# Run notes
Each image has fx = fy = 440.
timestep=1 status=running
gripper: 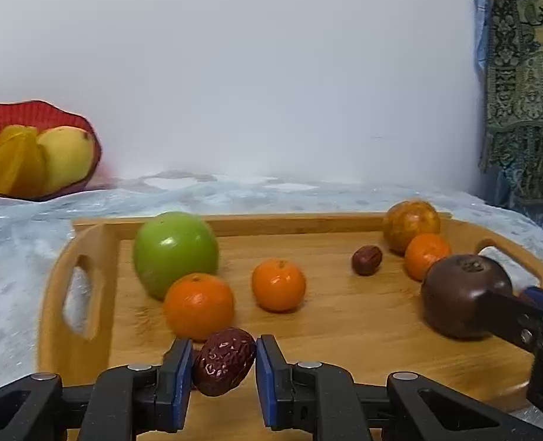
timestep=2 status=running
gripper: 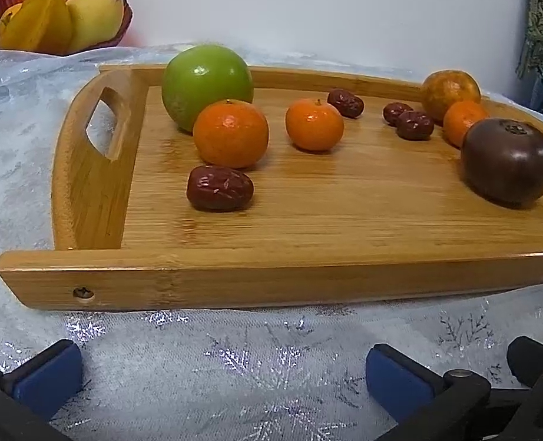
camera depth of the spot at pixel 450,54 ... 28.1 inches
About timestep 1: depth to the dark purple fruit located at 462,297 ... 9.9 inches
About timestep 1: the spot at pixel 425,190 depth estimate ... 28.1 inches
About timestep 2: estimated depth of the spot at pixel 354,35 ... 26.8 inches
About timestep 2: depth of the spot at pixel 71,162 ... 6.9 inches
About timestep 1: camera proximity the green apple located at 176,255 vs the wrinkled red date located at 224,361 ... the wrinkled red date
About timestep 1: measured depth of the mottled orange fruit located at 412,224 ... 14.0 inches
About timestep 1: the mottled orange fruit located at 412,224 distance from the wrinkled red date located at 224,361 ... 10.3 inches
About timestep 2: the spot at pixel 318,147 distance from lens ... 10.4 inches
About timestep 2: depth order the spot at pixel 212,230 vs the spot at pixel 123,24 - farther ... the spot at pixel 123,24
